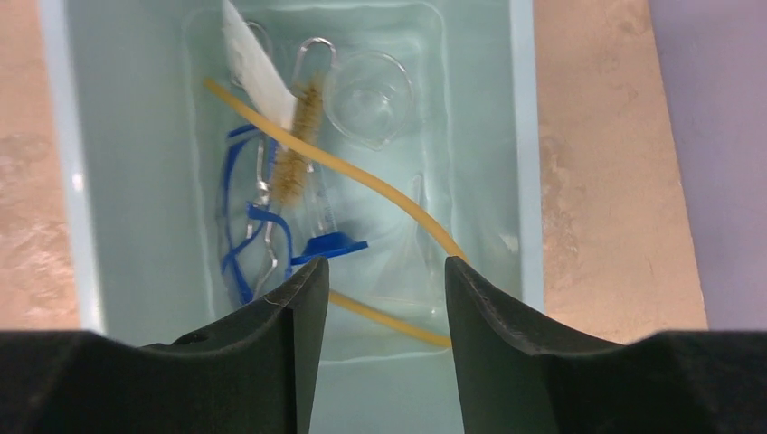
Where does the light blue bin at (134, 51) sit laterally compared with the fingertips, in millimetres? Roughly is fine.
Left: 134mm
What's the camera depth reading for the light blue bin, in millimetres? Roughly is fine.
205mm
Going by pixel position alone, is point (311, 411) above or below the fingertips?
Below
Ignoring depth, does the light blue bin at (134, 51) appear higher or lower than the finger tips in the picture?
Higher
